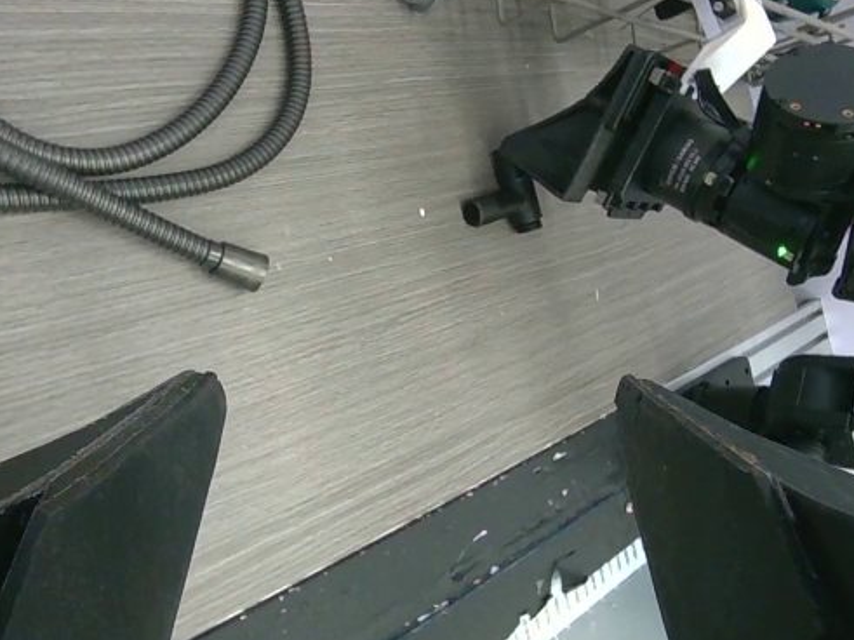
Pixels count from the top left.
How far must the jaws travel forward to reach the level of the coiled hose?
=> 15.4 cm
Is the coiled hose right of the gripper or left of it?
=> left
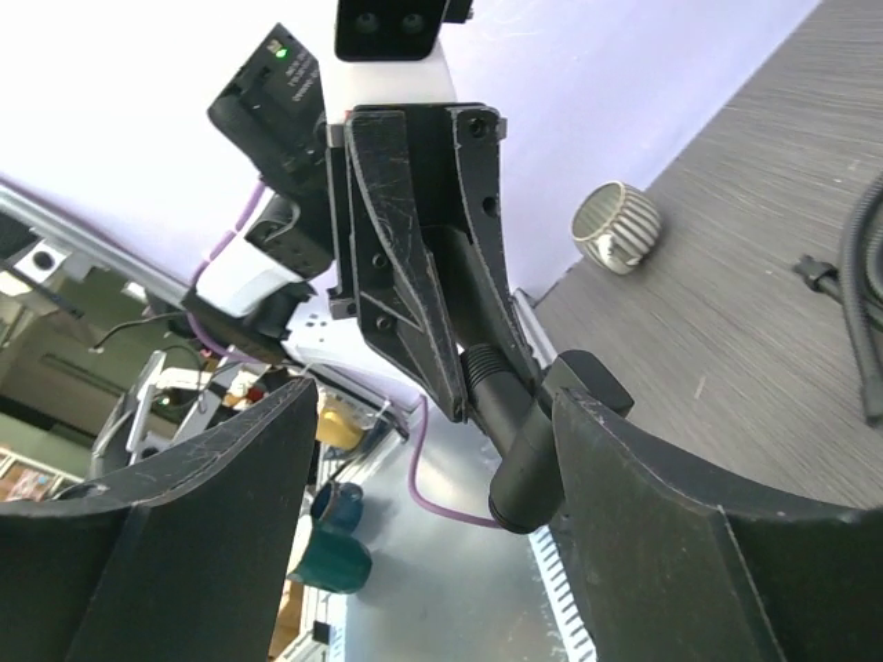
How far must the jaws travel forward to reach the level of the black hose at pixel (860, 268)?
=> 21.5 cm
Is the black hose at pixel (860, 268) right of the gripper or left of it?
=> right
